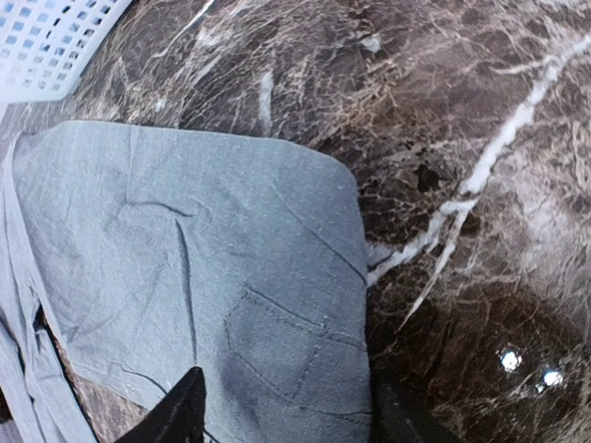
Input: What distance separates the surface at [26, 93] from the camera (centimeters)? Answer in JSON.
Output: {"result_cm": 16.8}
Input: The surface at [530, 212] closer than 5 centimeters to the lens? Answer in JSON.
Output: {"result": false}
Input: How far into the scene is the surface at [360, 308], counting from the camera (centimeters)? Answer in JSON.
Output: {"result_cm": 9.5}
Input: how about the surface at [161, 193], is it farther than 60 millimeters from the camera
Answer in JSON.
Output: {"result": true}
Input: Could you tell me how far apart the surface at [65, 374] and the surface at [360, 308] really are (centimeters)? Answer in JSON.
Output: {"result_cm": 25.0}
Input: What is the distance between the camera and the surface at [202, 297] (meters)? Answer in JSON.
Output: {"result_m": 0.120}
